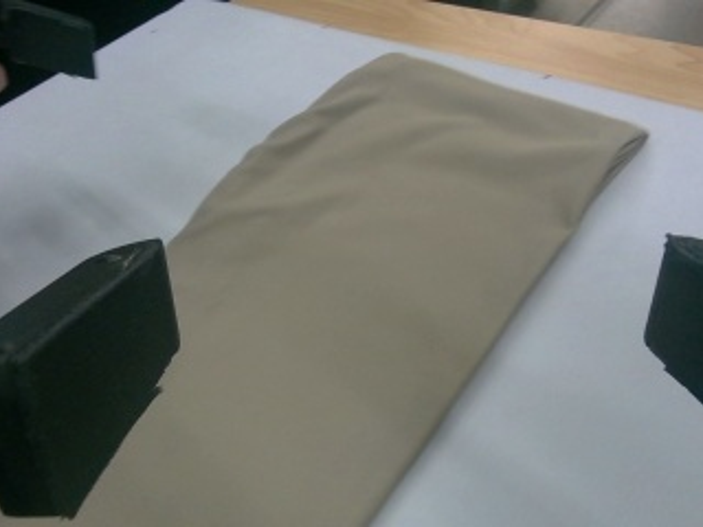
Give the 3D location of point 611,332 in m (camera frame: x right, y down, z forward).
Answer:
(0.104, 0.028, 0.184)

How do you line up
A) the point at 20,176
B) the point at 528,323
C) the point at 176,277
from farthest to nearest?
the point at 20,176 → the point at 176,277 → the point at 528,323

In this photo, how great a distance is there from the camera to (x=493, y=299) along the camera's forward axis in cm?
20.5

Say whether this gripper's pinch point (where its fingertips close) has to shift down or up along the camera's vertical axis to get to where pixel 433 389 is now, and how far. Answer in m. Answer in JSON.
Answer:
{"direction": "down", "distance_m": 0.043}

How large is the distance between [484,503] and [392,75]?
26.0 cm

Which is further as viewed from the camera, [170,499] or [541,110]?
[541,110]

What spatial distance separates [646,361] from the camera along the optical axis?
173 mm

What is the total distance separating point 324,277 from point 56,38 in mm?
158

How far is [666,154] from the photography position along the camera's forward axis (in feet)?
0.772

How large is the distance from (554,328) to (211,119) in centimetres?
27.6

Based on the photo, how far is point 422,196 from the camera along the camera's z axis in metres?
0.253

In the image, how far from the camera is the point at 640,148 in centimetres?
24.3

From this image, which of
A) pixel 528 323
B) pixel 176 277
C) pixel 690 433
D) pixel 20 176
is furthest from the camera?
pixel 20 176

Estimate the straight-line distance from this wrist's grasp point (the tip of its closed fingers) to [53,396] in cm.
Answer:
7.4

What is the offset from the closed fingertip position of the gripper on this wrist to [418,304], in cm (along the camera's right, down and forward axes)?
(1.5, 1.2, 9.9)

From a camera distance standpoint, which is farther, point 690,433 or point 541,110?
point 541,110

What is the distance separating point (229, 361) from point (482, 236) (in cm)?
13.0

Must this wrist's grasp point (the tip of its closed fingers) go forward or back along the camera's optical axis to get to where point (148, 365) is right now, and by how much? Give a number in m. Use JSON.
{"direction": "back", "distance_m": 0.036}

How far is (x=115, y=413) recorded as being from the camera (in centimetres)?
7.0

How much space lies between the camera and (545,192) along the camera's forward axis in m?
0.236

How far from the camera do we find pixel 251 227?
26.6 centimetres

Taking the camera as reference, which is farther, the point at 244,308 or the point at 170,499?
the point at 244,308

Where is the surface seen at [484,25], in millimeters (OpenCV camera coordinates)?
(112, -201, 395)

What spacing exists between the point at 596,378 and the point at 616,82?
0.762 feet

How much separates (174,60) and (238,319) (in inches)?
11.85

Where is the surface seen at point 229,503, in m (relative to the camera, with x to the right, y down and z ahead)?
(-0.044, 0.087, 0.175)

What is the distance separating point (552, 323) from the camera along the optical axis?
0.192m
